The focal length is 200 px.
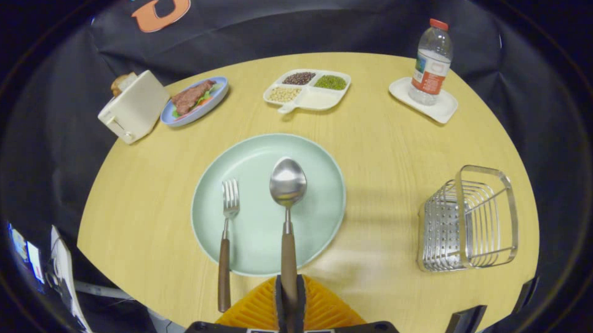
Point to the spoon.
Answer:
(288, 223)

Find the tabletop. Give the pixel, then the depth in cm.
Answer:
[390, 149], 28.1 cm

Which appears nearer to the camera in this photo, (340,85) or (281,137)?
(281,137)

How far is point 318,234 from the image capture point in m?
0.21

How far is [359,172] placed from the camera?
266 millimetres

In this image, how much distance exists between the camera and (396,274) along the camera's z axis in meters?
0.17

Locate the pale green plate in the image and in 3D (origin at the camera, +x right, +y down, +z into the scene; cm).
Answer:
(322, 174), at (3.4, 1.1, 25.9)

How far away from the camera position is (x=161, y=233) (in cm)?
25.7

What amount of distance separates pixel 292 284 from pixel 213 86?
0.57 metres

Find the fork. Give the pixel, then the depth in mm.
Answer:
(226, 241), 202 mm

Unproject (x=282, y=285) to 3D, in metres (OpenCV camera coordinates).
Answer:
(-0.010, 0.094, 0.113)

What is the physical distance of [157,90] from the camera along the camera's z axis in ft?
1.51

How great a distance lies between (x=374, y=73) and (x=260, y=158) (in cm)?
39.7

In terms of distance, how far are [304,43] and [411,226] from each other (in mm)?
747

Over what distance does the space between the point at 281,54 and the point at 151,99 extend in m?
0.50

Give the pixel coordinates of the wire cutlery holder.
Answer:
(467, 220)

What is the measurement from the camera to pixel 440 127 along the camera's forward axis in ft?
0.95

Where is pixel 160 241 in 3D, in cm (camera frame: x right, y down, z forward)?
(-22.9, 13.4, 24.8)

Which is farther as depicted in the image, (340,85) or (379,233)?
(340,85)

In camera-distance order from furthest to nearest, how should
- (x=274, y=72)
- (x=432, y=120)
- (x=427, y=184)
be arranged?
(x=274, y=72) → (x=432, y=120) → (x=427, y=184)

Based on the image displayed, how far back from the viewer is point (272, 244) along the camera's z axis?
0.22 meters

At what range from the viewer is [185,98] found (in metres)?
0.45
